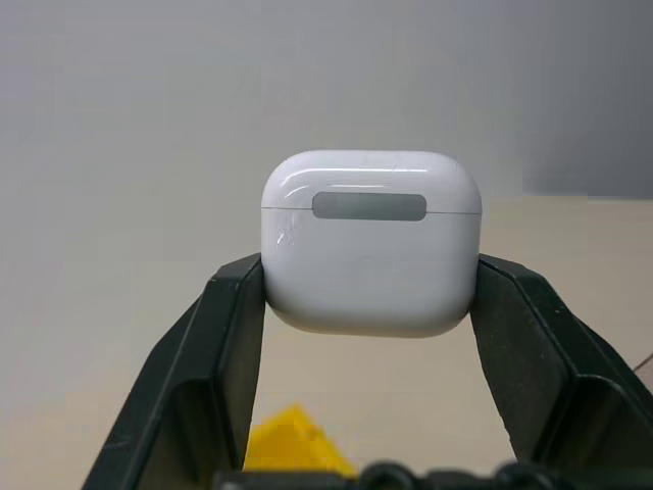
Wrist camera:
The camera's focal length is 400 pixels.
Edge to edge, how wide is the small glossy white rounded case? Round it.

Best guess: 5 cm.

